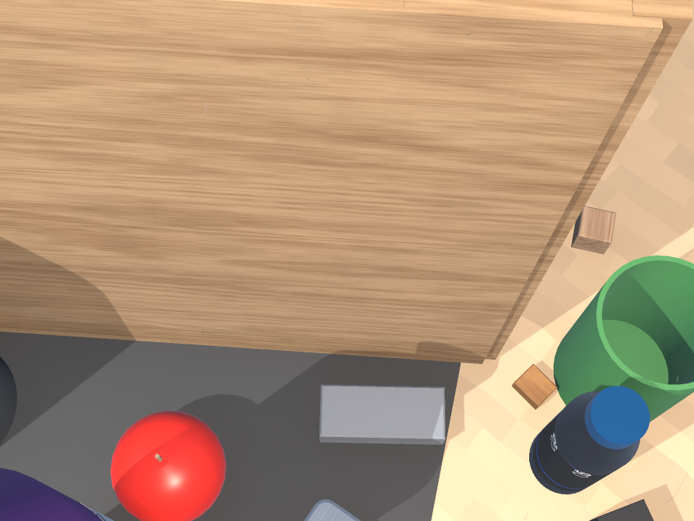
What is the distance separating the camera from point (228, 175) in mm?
405

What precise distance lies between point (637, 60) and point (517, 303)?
249 millimetres

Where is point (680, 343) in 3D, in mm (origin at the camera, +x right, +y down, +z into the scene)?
(207, 51, 615)

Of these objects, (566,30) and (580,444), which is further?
(580,444)

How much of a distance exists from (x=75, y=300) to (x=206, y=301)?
80 millimetres

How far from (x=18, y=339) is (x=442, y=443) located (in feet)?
0.928

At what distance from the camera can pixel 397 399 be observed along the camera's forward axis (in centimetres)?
61.6

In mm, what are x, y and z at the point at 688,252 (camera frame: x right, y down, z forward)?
(233, -5, 677)

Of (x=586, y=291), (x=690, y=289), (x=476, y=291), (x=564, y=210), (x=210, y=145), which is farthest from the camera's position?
(x=586, y=291)

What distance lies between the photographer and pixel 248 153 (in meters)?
0.384

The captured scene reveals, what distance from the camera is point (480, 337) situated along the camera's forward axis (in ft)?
1.943

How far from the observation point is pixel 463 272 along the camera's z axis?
491 millimetres

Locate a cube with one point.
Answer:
[593,230]

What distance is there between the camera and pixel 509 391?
0.641 metres

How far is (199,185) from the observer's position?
16.36 inches

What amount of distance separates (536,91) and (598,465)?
269 millimetres

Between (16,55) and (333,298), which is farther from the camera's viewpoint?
(333,298)

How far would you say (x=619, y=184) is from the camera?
69.4cm
